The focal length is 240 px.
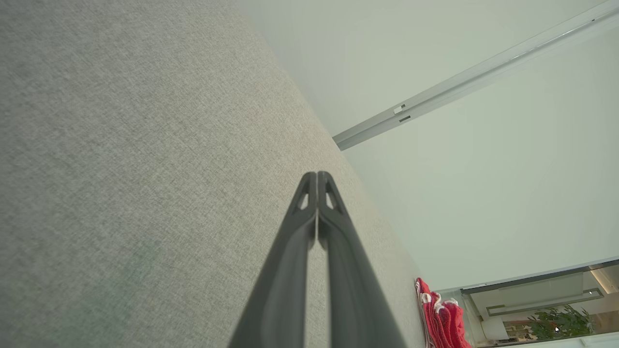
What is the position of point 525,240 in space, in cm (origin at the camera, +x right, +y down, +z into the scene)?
(75.4, 25.4, 80.4)

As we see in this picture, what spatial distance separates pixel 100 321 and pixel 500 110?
80.1 centimetres

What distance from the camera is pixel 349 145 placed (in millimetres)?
746

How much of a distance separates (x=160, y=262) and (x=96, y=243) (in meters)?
0.032

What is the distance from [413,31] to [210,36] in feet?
1.571

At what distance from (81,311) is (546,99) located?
86.0 centimetres

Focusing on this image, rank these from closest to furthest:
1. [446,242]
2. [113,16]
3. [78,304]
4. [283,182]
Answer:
[78,304] → [113,16] → [283,182] → [446,242]

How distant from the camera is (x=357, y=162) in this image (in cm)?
78.3

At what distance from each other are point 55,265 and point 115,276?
0.024 metres

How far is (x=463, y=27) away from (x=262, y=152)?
0.549 m

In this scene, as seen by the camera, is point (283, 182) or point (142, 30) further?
point (283, 182)

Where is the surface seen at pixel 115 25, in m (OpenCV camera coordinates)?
(-0.133, -0.098, 0.154)

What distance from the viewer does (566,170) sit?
646 millimetres

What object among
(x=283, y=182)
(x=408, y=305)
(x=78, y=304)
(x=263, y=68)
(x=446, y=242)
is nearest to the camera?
(x=78, y=304)

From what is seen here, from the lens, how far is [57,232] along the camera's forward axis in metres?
0.100

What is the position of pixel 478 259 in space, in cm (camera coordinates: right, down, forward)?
(64.8, 35.3, 89.4)

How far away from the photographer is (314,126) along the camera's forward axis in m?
0.369

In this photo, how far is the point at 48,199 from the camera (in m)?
0.101

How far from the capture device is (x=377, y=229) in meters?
0.435

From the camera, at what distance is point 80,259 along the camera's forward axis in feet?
0.340

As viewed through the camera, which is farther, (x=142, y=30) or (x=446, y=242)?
(x=446, y=242)

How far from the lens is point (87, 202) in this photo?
4.42 inches

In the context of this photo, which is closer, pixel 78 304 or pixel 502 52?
pixel 78 304
